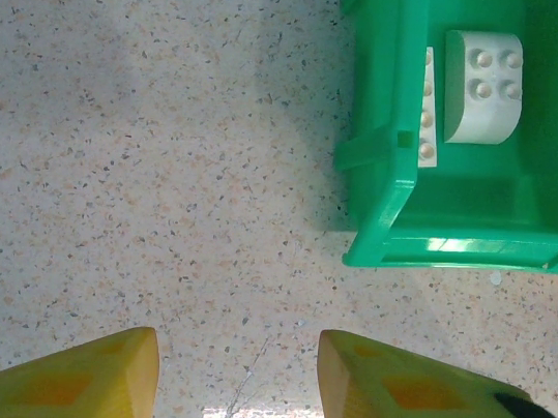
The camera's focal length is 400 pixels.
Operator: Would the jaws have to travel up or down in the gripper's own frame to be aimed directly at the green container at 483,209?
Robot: Down.
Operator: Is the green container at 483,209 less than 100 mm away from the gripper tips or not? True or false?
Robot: False.
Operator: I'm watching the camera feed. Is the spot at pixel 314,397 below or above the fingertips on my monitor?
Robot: Below.
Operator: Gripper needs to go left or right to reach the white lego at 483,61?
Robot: Right.
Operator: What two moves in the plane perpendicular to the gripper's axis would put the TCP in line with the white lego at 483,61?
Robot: Right: 12.9 cm, then up: 4.4 cm.
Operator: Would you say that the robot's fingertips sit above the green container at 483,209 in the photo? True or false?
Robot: False.
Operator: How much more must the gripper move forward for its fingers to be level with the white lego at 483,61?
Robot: About 15.7 cm.
